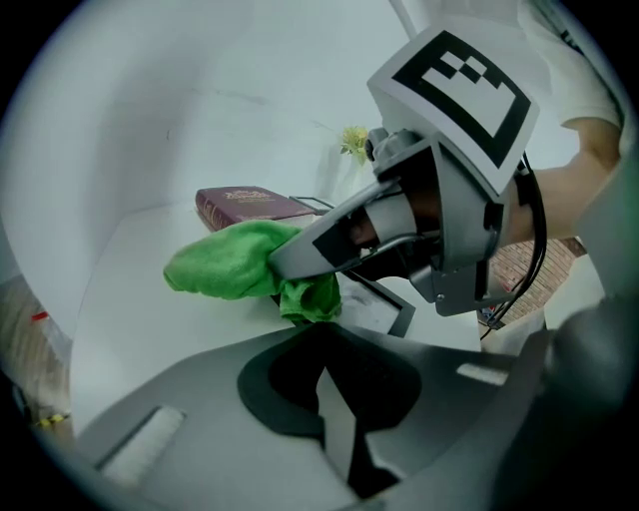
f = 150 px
Depth of the green cloth at 225,262 from the viewer? I need it in centimetres. Reply in plain English.
The distance from the camera to the green cloth at 225,262 is 11.0 cm.

Give me the depth of the surface at 284,158. I need it in centimetres. Reply in plain English.
The camera sees the surface at 284,158 at a depth of 43.3 cm.

The surface at 189,206 is how far from the camera? I need it in centimetres. Reply in plain English.
In this image, the depth of the surface at 189,206 is roughly 28.2 cm.

Need depth of the surface at 309,177 from the camera. I need it in centimetres. Reply in plain English.
The surface at 309,177 is at a depth of 53.9 cm.

Camera distance of the surface at 321,243? I need it in centimetres. Reply in plain English.
The scene depth at the surface at 321,243 is 9.6 cm.

please estimate depth for the surface at 437,299
I need it in centimetres. Reply in plain English.
Relative to the camera, the surface at 437,299 sits at a depth of 9.5 cm.

Find the distance between the surface at 311,223 and the camera. I need it in centimetres. Reply in plain English.
The scene depth at the surface at 311,223 is 27.9 cm.

